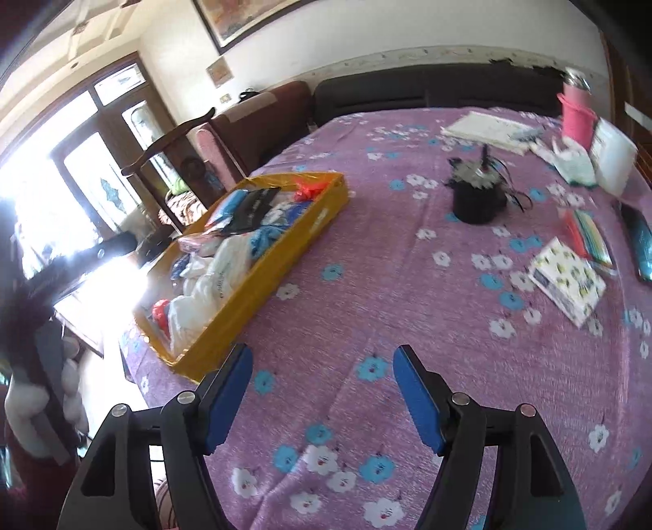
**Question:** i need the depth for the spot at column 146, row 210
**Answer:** 95.9 inches

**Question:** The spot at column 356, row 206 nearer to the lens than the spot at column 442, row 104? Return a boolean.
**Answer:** True

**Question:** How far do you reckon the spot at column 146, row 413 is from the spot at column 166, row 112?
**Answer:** 146.4 inches

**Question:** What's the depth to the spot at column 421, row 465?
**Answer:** 4.8 inches

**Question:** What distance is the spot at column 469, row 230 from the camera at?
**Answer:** 9.3 inches

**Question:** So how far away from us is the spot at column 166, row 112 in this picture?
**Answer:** 88.2 inches

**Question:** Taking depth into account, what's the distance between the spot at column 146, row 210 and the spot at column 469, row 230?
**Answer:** 130.1 inches

